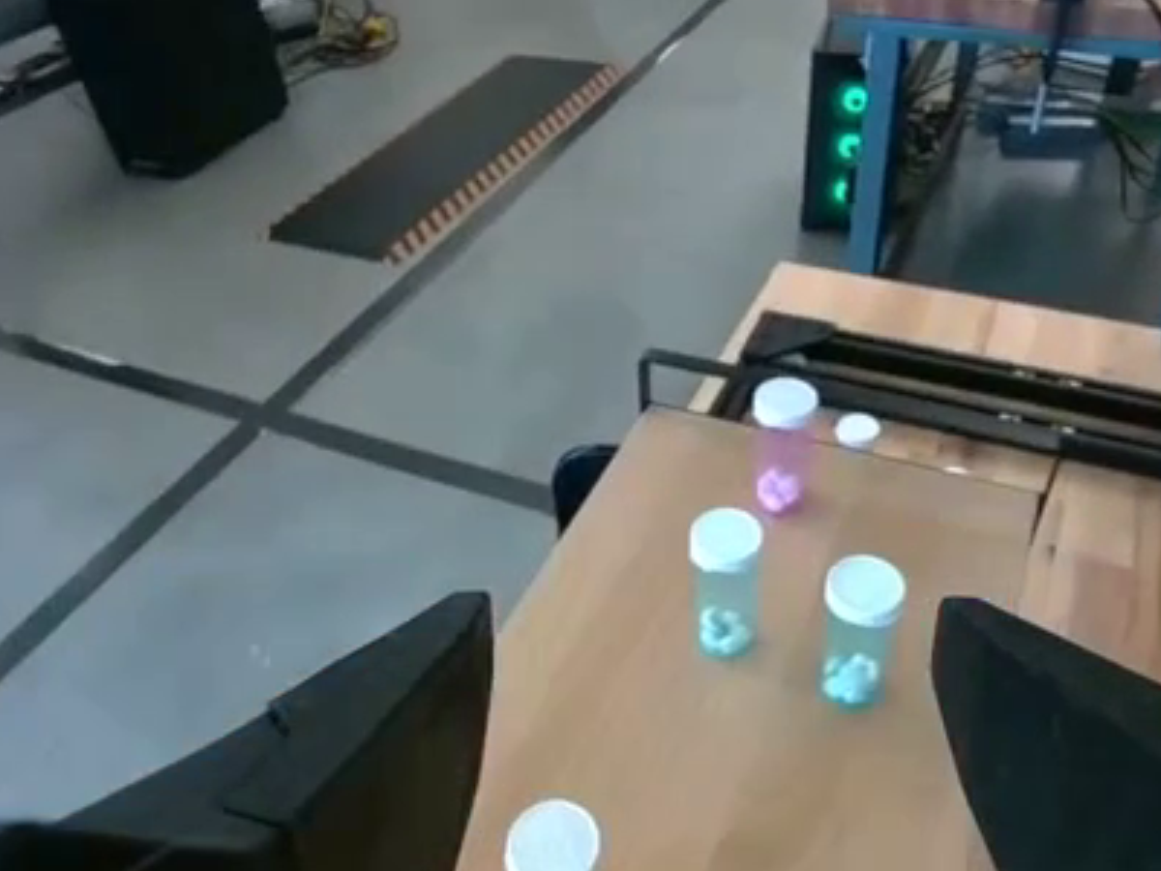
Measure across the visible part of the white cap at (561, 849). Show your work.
True size ≈ 2.6 cm
Opposite edges: (506, 849), (599, 849)
Size in the image = 599 - 506 = 93 px
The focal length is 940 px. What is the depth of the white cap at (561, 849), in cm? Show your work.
Depth = focal length * true size / size in the image = 940 * 2.6 / 93 = 26.3 cm
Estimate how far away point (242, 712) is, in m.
1.486
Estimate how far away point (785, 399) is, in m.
0.398
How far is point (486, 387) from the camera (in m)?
2.061
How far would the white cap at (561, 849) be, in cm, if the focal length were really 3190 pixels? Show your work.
Depth = focal length * true size / size in the image = 3190 * 2.6 / 93 = 89.2 cm
